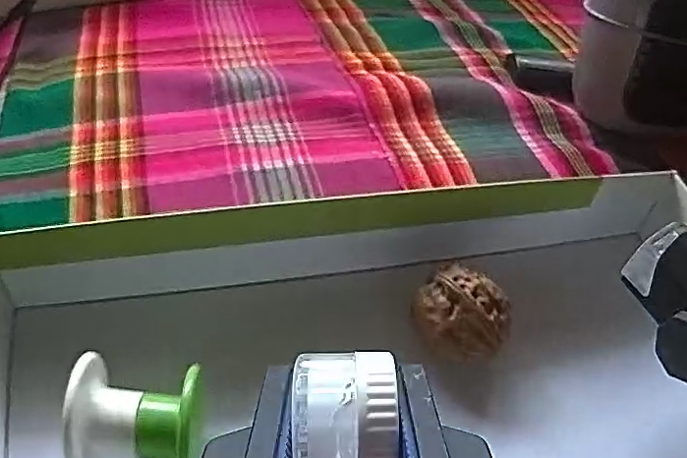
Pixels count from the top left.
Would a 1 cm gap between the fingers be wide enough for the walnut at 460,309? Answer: No.
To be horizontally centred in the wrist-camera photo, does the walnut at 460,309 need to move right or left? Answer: Left.
